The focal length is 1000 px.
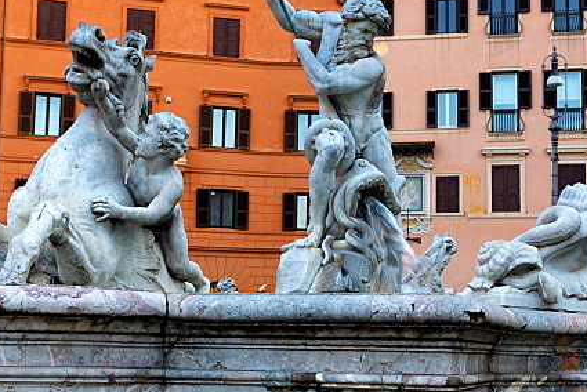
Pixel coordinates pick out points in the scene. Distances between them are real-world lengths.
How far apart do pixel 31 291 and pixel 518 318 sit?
5.49ft

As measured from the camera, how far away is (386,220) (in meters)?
5.79

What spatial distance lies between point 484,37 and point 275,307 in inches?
1239

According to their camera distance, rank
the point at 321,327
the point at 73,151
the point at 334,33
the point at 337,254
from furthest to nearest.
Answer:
the point at 334,33 → the point at 337,254 → the point at 73,151 → the point at 321,327

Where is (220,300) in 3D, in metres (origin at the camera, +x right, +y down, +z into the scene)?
(-0.25, 0.35, 3.37)

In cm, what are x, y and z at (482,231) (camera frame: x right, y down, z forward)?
(622, 116, 3258)

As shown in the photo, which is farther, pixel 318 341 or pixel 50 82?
pixel 50 82

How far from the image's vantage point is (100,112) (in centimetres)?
482

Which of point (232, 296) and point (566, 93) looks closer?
point (232, 296)

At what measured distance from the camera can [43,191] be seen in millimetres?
4551

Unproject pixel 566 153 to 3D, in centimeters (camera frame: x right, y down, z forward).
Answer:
(897, -137, 3257)

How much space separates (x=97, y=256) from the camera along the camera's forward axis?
439 cm

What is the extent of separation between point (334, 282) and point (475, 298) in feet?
6.98

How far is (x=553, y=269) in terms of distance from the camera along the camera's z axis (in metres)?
4.84

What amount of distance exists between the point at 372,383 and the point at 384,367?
0.21ft

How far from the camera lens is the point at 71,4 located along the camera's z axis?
1291 inches

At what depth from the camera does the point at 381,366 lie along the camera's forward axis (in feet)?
10.5

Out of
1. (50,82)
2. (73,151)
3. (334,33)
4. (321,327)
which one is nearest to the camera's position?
(321,327)

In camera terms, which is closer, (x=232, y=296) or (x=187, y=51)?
(x=232, y=296)

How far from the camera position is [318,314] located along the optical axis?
3.20 metres

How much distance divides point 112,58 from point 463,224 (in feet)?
93.7

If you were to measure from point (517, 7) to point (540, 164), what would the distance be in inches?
211

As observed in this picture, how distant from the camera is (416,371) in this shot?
3.15 m
